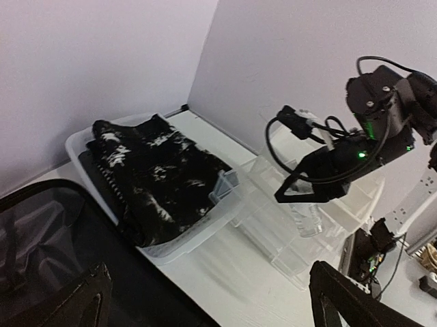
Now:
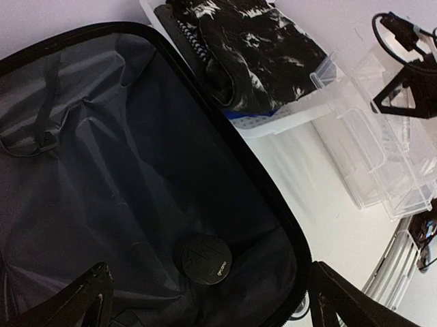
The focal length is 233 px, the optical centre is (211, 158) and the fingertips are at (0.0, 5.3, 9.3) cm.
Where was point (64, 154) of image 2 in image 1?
[33, 289]
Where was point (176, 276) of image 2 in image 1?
out of view
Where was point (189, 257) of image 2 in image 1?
out of view
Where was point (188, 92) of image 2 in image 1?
[114, 237]
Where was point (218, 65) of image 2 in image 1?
[132, 213]
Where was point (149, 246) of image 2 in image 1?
out of view
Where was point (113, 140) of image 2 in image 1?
[69, 275]
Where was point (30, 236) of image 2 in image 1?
out of view
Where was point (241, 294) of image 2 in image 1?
out of view
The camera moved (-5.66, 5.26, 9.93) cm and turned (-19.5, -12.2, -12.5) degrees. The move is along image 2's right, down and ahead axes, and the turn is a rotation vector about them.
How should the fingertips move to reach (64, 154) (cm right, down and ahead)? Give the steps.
In image 1: (33, 289)
Lens distortion: too large to triangulate
Estimated depth ≈ 26.7 cm
Right of the camera ≈ -19.5 cm
Down from the camera ≈ -0.5 cm
Offset = (right, down, depth) - fingertips = (-19.5, -0.5, 26.7) - (0.0, 5.3, 9.3) = (-19.5, -5.8, 17.4) cm
If I closed now, would that point be between the fingertips? no
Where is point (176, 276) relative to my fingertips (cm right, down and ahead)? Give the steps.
In image 1: out of view, so can't triangulate
Estimated depth ≈ 25.2 cm
Right of the camera ≈ -4.2 cm
Down from the camera ≈ 14.0 cm
Offset = (right, down, depth) - fingertips = (-4.2, 14.0, 25.2) - (0.0, 5.3, 9.3) = (-4.2, 8.7, 15.9) cm
If I closed now, would that point be between the fingertips? no
